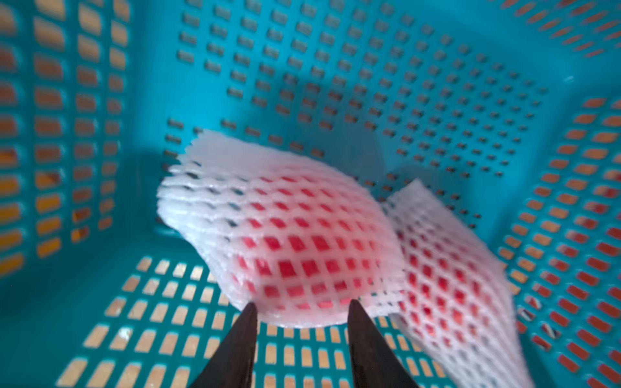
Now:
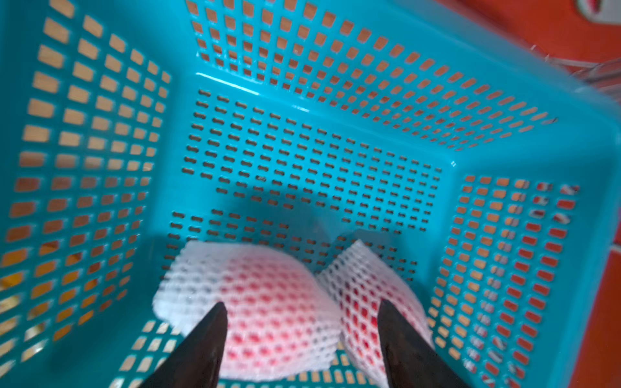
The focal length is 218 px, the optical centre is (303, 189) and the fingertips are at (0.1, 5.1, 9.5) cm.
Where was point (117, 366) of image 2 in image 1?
[101, 307]
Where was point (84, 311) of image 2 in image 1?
[43, 239]
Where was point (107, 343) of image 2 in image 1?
[87, 280]
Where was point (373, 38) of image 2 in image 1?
out of view
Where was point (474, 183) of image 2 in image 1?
[601, 110]
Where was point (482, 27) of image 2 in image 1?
out of view
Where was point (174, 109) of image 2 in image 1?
out of view
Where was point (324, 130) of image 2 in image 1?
[390, 8]
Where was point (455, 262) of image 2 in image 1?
[542, 219]
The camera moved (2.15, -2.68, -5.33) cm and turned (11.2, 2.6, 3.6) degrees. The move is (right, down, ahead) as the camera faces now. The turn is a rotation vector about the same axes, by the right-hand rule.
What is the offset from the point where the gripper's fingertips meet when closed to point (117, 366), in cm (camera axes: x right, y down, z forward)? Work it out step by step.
Same point in image 1: (101, 307)
Lens distortion: small
Without the rotation = (101, 307) rotated by (-11.2, -2.6, -3.6) degrees = (59, 394)
Parallax in x = 59 − 117 = -58 px
Pixels from centre = 59 − 303 = -244 px
Depth = (focal length × move right − pixels from centre × move ahead) ÷ parallax = (218 × 2.15 − (-244) × (-5.33)) ÷ (-58) = (468.7 − 1300.52) ÷ (-58) = -831.82 ÷ (-58) = 14.3 cm
Right of the camera ≈ -12.3 cm
Down from the camera ≈ 10.9 cm
From the fingertips = (right, down, depth) − fingertips = (-12.3, 10.9, 14.3) − (0.1, 5.1, 9.5) = (-12.4, 5.8, 4.8) cm
Between the fingers? no
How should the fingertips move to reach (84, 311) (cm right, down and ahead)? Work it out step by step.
Same point in image 1: (43, 239)
Lens distortion: small
Without the rotation = (43, 239) rotated by (-11.2, -2.6, -3.6) degrees = (1, 311)
Parallax in x = 1 − 84 = -83 px
Pixels from centre = 1 − 303 = -302 px
Depth = (focal length × move right − pixels from centre × move ahead) ÷ parallax = (218 × 2.15 − (-302) × (-5.33)) ÷ (-83) = (468.7 − 1609.66) ÷ (-83) = -1140.96 ÷ (-83) = 13.7 cm
Right of the camera ≈ -13.8 cm
Down from the camera ≈ 7.2 cm
From the fingertips = (right, down, depth) − fingertips = (-13.8, 7.2, 13.7) − (0.1, 5.1, 9.5) = (-13.9, 2.1, 4.2) cm
Between the fingers? no
